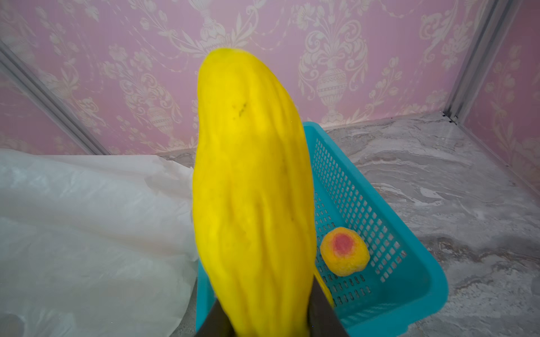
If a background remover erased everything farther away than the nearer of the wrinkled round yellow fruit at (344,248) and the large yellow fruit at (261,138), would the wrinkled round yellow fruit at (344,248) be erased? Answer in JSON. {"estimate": "yes"}
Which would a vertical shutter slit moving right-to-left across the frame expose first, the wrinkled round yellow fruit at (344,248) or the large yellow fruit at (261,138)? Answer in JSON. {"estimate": "the wrinkled round yellow fruit"}
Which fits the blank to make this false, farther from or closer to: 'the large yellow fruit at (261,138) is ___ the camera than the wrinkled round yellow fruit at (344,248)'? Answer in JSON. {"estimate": "farther from"}
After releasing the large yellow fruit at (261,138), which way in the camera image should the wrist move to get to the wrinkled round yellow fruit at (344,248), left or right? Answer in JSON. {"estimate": "right"}
